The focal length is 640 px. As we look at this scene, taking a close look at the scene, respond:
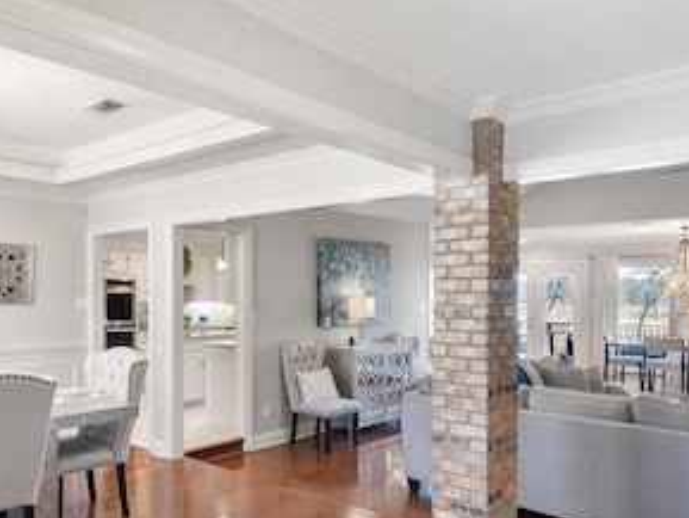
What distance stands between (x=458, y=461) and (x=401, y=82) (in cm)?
191

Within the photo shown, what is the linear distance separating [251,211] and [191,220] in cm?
67

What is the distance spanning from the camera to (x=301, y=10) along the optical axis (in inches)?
89.8

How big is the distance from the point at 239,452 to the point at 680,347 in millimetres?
6070

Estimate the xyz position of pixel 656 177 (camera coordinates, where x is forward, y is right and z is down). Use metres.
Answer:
(7.79, 3.22, -0.82)

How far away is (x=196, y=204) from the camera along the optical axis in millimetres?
5201

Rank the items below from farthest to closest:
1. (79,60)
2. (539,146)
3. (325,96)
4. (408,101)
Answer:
(539,146), (408,101), (325,96), (79,60)

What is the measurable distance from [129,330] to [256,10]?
5889 mm

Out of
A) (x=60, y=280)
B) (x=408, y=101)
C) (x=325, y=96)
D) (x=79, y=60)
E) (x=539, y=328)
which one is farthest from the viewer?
(x=539, y=328)

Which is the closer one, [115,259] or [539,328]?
[115,259]

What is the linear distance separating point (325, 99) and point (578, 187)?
6244 millimetres

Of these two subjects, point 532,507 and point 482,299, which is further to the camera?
point 532,507

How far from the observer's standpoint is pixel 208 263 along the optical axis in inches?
322

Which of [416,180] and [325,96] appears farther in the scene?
[416,180]

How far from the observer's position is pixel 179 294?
547cm

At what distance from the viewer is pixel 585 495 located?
401 cm

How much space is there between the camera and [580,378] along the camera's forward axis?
568cm

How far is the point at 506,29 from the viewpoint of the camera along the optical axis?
2.66 m

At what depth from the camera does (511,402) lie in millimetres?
3651

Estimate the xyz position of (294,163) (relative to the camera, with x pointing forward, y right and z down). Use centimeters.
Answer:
(467, -40, -67)

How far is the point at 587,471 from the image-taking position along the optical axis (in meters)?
4.01

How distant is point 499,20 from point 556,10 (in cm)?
19

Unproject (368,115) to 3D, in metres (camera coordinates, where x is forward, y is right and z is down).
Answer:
(2.75, 0.07, -0.58)
